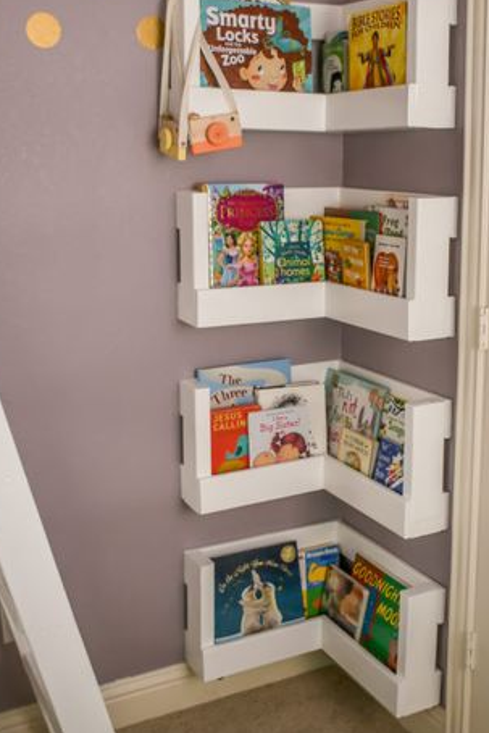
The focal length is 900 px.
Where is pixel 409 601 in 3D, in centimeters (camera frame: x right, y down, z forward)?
(39, 55, 219)

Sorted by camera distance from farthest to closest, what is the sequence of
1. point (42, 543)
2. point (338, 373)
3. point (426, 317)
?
point (338, 373) > point (426, 317) > point (42, 543)

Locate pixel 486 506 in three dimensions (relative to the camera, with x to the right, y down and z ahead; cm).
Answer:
(56, 32, 208)

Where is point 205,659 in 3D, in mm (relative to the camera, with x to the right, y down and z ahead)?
(-95, 743, 2412)

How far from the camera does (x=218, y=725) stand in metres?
2.50

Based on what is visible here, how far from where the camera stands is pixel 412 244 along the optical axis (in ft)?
6.52

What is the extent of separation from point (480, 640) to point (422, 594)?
0.16 metres

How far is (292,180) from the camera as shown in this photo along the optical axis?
7.78 feet

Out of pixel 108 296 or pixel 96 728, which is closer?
pixel 96 728

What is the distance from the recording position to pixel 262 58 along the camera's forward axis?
2137 mm

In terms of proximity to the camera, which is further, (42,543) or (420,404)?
(420,404)

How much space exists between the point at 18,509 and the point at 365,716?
1293 millimetres

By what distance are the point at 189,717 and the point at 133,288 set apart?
117 cm

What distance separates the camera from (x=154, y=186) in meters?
2.21

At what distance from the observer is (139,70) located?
2127 mm

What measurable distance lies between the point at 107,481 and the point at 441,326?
92 cm

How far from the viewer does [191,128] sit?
204 centimetres

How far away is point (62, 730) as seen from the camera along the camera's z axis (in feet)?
5.98

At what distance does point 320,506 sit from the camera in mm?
2642

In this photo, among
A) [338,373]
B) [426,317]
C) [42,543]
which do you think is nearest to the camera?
[42,543]

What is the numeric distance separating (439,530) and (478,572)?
129 millimetres

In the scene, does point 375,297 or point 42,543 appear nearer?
point 42,543

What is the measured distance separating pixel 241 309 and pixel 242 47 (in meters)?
0.63
